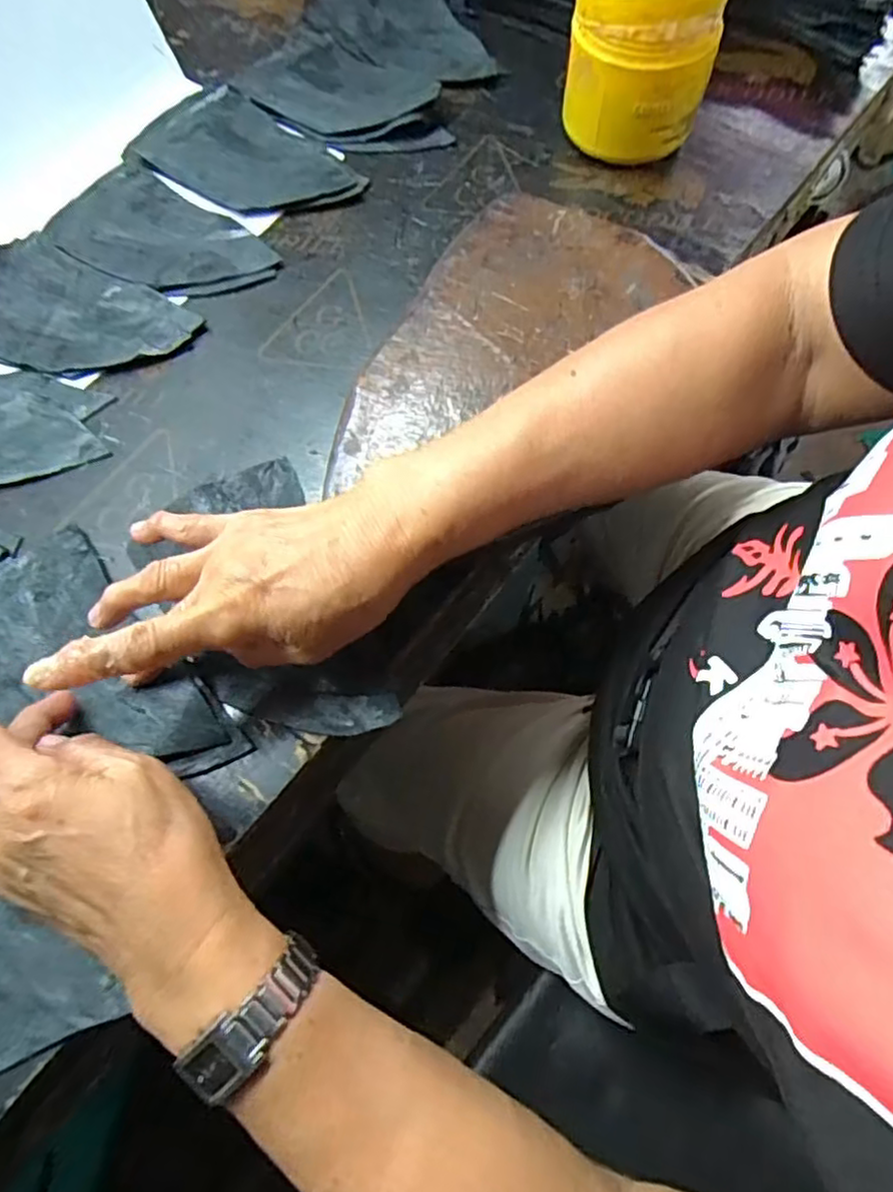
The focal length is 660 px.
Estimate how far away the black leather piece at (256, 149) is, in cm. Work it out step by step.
Opposite edges: (175, 105), (349, 198)
Real size ≈ 14.7 cm
Size in pixels = sqrt((349 - 175)^2 + (198 - 105)^2) = 197 px
Depth = focal length * real size / size in pixels = 660 * 14.7 / 197 = 49.2 cm
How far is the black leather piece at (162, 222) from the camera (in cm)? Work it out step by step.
Opposite edges: (45, 230), (279, 265)
Real size ≈ 16.6 cm
Size in pixels = sqrt((279 - 45)^2 + (265 - 230)^2) = 237 px
Depth = focal length * real size / size in pixels = 660 * 16.6 / 237 = 46.2 cm
